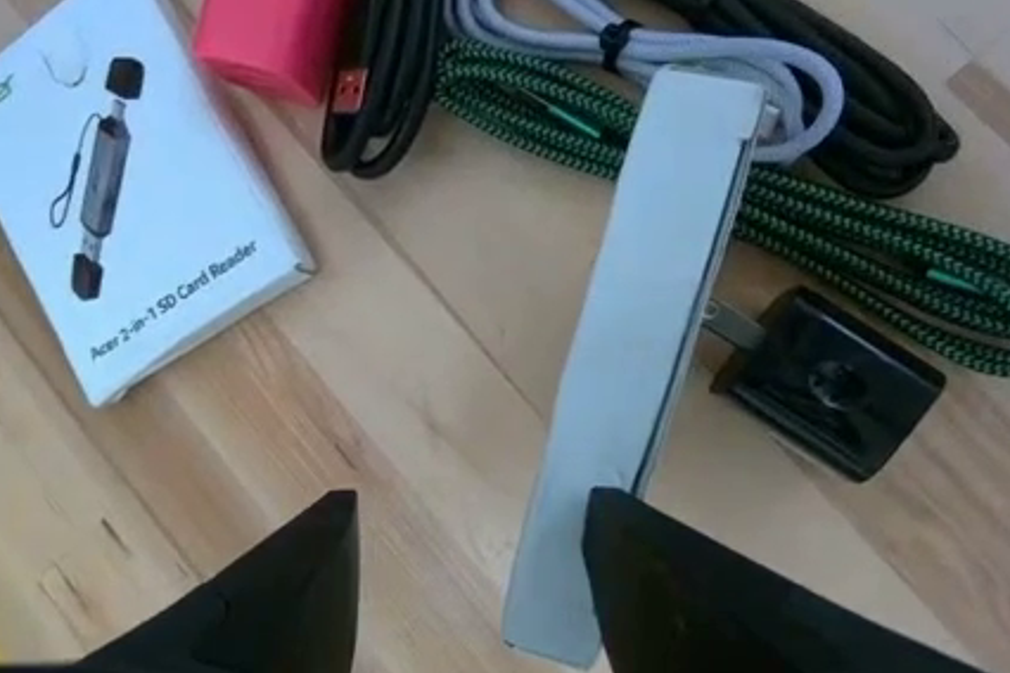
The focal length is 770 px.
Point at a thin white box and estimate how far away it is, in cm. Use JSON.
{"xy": [636, 361], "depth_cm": 11.5}
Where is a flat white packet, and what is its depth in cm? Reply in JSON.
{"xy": [129, 178], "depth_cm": 24.0}
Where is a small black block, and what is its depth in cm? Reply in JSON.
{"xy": [828, 380], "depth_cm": 17.6}
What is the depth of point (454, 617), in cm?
23.5
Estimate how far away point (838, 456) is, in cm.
17.7
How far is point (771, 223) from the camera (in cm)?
19.6
